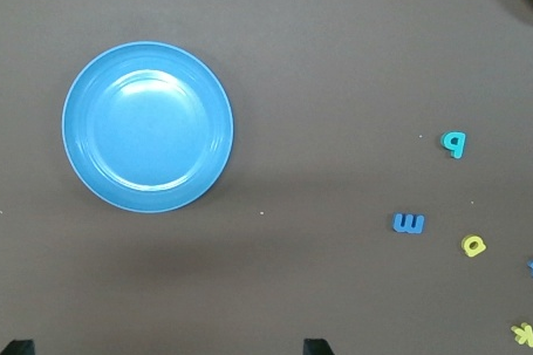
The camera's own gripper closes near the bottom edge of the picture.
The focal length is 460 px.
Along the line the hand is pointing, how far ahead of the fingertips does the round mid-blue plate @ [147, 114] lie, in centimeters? Approx. 38.6 centimeters.
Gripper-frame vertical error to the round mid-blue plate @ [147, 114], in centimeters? Up 10.4 centimeters.
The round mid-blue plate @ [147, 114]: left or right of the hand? Left.
